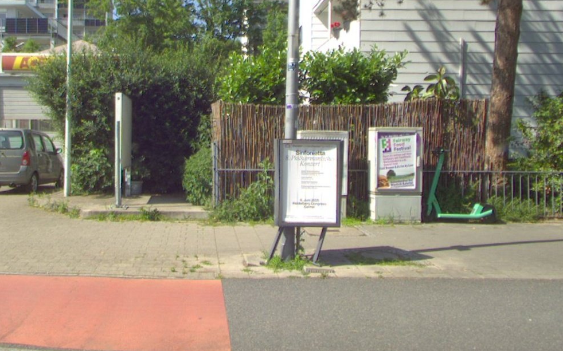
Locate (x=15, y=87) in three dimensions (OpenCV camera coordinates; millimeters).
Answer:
(-8653, -2739, 17220)

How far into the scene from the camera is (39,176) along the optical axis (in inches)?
544

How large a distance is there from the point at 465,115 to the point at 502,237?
221 centimetres

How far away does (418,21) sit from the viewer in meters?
15.3

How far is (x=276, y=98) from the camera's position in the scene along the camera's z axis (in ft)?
33.3

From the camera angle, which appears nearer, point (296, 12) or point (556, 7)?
point (296, 12)

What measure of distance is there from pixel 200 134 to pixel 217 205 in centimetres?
247

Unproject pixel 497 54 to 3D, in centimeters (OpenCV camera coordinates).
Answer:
(463, -257, 1308)

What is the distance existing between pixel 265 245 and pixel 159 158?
4.71 metres

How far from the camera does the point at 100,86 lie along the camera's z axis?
423 inches

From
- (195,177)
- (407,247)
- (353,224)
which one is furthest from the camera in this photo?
(195,177)

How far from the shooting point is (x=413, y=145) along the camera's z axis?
29.9 ft

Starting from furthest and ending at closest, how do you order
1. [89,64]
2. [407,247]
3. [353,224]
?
1. [89,64]
2. [353,224]
3. [407,247]

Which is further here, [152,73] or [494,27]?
[494,27]

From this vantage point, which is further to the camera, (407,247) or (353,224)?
(353,224)

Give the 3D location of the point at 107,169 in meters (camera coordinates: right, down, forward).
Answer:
(-3.56, -0.11, 11.13)

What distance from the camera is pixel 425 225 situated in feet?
30.3

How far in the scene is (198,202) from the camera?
32.0 feet

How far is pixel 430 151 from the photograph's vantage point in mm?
9673

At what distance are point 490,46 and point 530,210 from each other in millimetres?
7089

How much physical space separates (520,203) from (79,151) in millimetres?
8169

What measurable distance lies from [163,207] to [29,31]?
3846 cm

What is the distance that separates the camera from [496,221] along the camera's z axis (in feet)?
31.0
